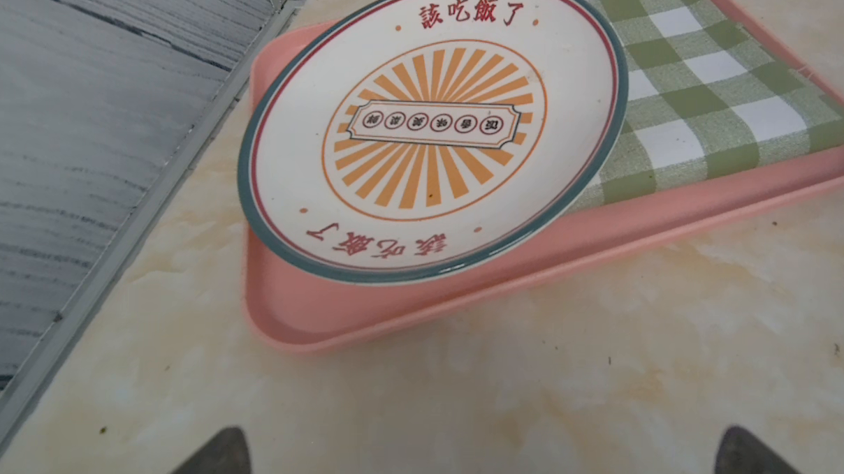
Which direction, left or right, aligns the end effector with the pink tray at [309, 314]? Answer: left
